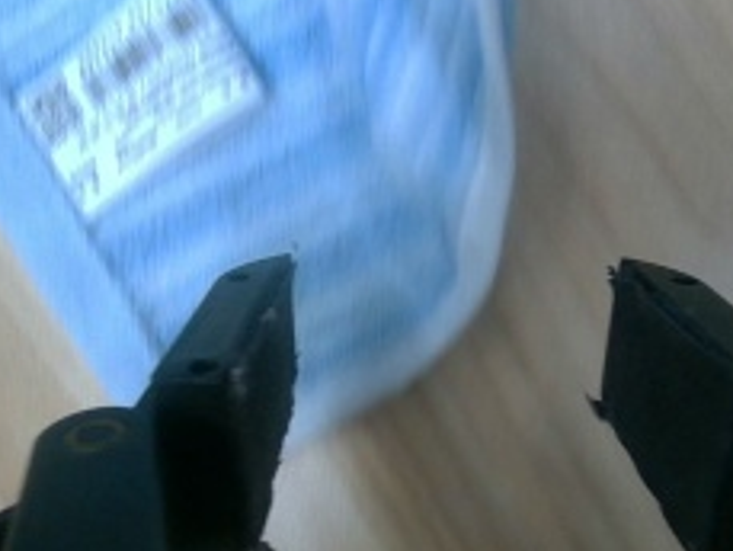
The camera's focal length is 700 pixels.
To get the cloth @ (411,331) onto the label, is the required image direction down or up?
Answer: up
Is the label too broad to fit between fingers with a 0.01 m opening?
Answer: yes
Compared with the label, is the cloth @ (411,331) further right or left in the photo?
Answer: right
